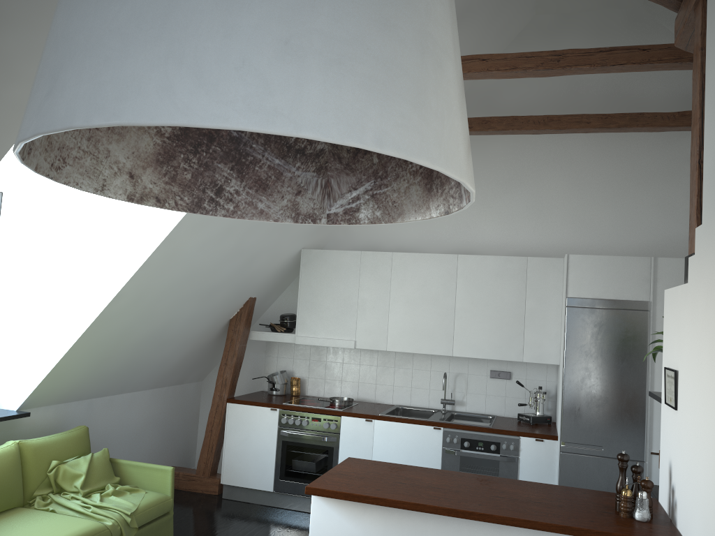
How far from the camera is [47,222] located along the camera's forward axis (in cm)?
435

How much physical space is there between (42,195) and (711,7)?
13.6 feet

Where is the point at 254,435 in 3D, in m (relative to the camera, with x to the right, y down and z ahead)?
(-0.93, 1.52, 5.61)

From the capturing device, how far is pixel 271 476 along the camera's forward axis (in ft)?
18.1

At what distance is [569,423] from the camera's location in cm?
484

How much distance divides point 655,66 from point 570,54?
54cm

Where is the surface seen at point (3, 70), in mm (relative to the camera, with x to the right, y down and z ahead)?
(-1362, -758, 2379)

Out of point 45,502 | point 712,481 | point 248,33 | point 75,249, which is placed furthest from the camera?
point 75,249

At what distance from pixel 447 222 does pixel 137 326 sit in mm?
3013

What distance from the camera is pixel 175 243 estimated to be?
4206mm

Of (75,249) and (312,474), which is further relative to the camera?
(312,474)

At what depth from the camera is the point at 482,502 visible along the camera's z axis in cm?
294

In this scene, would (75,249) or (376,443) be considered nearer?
(75,249)

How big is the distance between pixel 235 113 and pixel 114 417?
17.1ft

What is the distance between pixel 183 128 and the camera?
4.14 feet

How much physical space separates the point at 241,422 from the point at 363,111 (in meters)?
5.31

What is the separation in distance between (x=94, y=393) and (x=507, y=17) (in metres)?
4.79

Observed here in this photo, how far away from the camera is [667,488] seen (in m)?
2.97

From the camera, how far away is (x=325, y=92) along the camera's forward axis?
2.28ft

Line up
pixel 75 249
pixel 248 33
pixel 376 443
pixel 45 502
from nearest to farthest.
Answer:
pixel 248 33 → pixel 45 502 → pixel 75 249 → pixel 376 443

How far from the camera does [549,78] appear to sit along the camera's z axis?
5.90 meters

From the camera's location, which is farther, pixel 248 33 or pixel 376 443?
pixel 376 443

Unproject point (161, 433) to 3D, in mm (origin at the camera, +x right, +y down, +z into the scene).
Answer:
(-1883, 1587, 5952)
